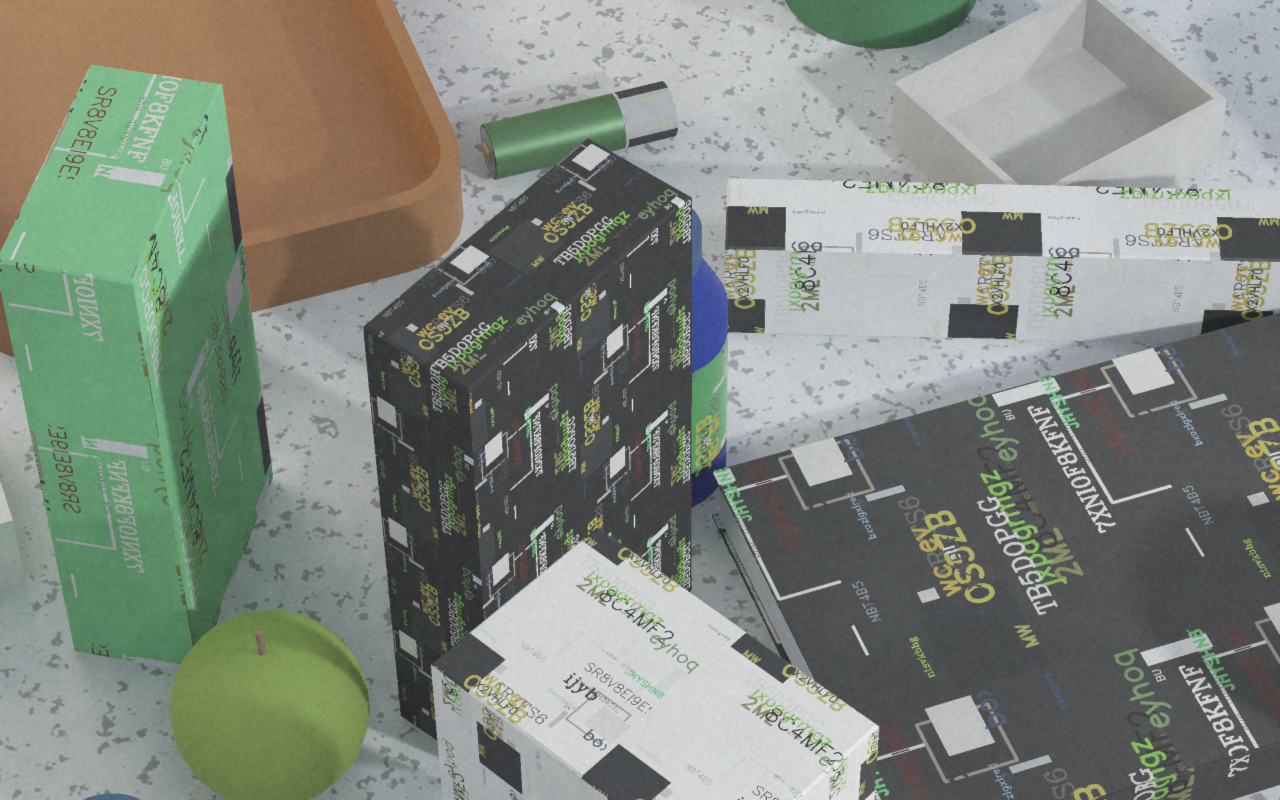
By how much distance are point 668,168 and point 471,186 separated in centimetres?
7.3

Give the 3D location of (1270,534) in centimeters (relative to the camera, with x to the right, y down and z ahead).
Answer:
(20.5, 4.4, 116.9)

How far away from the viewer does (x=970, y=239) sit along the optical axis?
1232mm

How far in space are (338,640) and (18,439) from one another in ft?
0.585

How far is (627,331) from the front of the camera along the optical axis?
3.470ft

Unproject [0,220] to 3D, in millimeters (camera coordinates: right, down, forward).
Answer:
(-231, -65, 1300)

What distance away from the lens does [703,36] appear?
1.367 meters

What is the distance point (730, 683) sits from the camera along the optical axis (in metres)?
0.964

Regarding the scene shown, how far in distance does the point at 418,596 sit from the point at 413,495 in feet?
0.159

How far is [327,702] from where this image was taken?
1.096m

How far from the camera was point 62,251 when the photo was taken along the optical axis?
1037mm

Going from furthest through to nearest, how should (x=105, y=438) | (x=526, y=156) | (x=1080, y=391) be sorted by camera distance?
(x=526, y=156) > (x=1080, y=391) > (x=105, y=438)

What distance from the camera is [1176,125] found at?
50.70 inches

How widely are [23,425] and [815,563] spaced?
28.3 cm

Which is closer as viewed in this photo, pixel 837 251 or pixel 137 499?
pixel 137 499

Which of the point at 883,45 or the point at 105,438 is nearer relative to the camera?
the point at 105,438

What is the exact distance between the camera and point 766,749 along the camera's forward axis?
950 mm
